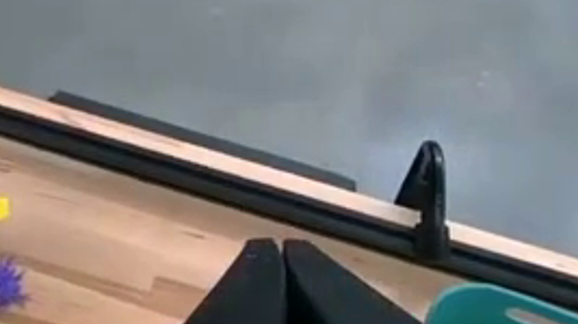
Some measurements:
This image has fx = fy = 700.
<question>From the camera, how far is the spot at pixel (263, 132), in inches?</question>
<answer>I'd estimate 62.2 in.</answer>
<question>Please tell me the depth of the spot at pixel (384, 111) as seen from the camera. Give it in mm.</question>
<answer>Depth: 1634 mm.</answer>
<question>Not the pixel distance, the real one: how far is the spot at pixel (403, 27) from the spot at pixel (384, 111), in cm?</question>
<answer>Somewhere around 26.1 cm.</answer>
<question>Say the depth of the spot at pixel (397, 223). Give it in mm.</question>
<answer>I'd estimate 539 mm.</answer>
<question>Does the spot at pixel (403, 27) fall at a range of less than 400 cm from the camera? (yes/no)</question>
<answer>yes</answer>
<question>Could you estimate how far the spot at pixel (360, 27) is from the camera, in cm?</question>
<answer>175.0 cm, roughly.</answer>
